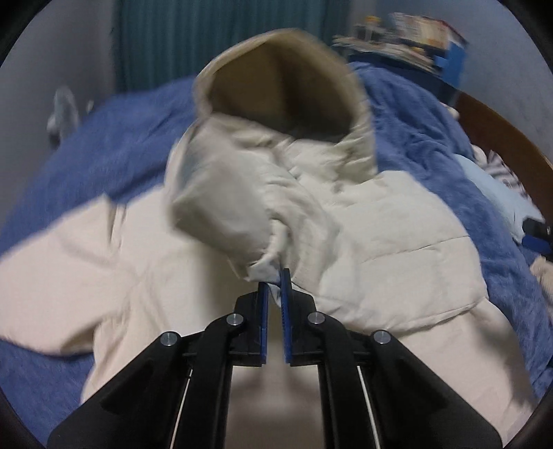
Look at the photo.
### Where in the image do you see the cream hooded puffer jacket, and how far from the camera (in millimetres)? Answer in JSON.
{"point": [380, 241], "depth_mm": 260}

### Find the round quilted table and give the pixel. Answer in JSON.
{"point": null}

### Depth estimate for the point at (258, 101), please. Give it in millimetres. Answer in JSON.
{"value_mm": 295}

